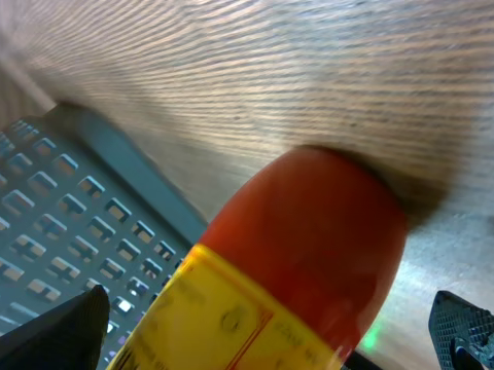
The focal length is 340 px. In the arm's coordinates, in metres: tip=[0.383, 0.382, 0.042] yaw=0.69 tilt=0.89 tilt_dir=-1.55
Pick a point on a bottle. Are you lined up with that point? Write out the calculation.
Bottle: at (293, 258)
Going straight down, the gripper lands at: (362, 181)
Offset right in the picture: about -0.001 m
Offset up in the picture: about 0.016 m, ignoring height (the point only appears below the landing spot because of the viewpoint)
Picture right, in the arm's axes = (cos(yaw), sin(yaw)) = (cos(0.69), sin(0.69)) = (0.771, 0.637)
Picture up, in the arm's axes = (-sin(yaw), cos(yaw)) = (-0.637, 0.771)
Move = offset right * picture right + offset up * picture up = -0.001 * (0.771, 0.637) + 0.016 * (-0.637, 0.771) = (-0.011, 0.012) m
New position = tip + move = (0.383, 0.382) + (-0.011, 0.012) = (0.372, 0.394) m
Distance to move = sqrt((-0.011)^2 + 0.012^2) = 0.016 m
Lined up (within 0.02 m)? 0.016 < 0.02, so yes
